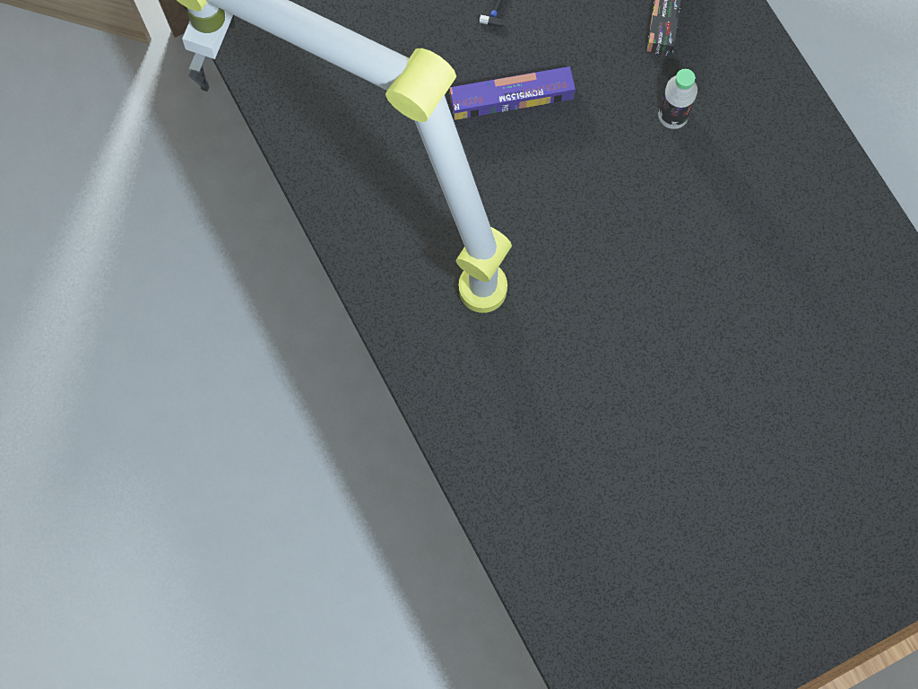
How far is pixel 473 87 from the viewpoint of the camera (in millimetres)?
2437

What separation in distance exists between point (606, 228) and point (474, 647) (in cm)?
98.4

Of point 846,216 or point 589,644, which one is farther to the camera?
point 846,216

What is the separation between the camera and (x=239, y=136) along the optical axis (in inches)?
127.28

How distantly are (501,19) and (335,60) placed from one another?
78.9 cm

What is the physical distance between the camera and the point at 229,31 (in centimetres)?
251.1

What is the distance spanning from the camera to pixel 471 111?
244.3 centimetres

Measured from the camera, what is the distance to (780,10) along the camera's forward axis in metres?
3.304

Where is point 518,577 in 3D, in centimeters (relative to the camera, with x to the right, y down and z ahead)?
(9.3, 36.2, 226.1)

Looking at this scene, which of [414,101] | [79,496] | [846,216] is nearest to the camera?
[414,101]

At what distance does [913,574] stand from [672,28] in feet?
3.216

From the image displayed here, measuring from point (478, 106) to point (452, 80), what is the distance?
2.247ft

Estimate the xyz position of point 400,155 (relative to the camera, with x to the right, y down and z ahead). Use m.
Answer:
(-0.099, -0.318, 2.448)

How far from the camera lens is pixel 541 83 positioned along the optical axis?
243.7 cm

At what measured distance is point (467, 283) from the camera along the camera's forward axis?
235.1 cm

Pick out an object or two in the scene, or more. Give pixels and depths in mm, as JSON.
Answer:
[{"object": "plug", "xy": [491, 21], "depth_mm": 2499}]

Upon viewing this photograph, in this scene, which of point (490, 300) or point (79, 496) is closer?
point (490, 300)

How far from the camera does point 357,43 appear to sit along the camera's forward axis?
1.759 metres
